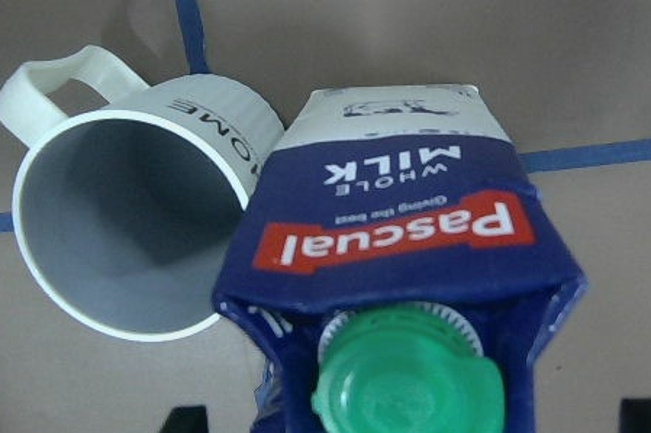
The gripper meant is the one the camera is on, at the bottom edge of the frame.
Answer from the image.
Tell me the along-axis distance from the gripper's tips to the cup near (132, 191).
0.147 meters
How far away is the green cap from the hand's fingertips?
0.041 meters
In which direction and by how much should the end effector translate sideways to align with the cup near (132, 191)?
0.114 meters left
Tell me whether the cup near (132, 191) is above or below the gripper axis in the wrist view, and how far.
0.033 meters up
